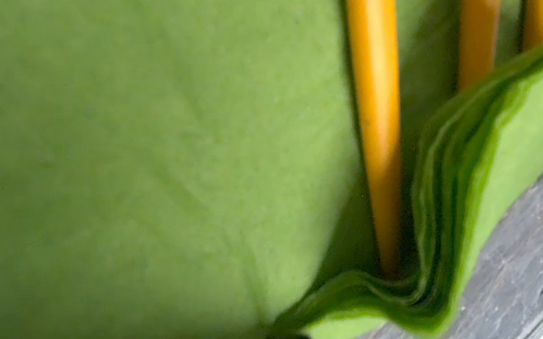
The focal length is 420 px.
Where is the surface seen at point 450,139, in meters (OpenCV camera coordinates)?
(0.035, -0.006, 0.081)

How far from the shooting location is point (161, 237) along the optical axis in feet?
0.22

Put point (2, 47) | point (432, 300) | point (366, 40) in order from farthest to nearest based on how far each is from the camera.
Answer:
point (432, 300) → point (366, 40) → point (2, 47)

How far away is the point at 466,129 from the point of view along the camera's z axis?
7.9 centimetres

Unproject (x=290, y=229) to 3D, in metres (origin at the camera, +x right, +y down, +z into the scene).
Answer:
(0.004, 0.010, 0.081)

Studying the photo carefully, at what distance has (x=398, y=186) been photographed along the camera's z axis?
0.286 feet

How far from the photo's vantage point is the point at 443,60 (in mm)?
86

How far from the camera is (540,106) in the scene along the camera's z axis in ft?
0.26

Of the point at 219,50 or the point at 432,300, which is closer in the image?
the point at 219,50

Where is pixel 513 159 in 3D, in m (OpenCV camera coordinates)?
(0.048, -0.002, 0.083)

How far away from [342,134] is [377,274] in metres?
0.04

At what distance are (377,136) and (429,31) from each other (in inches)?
0.88

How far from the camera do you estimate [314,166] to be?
3.05 inches

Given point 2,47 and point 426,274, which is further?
point 426,274

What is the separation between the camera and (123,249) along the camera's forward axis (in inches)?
2.48

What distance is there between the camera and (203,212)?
0.07m

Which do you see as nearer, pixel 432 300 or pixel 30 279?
pixel 30 279

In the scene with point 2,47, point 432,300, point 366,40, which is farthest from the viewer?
point 432,300

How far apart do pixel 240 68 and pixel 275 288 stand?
44 mm

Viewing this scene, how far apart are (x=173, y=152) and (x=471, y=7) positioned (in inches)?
2.45

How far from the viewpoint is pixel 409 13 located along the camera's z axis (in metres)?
0.07
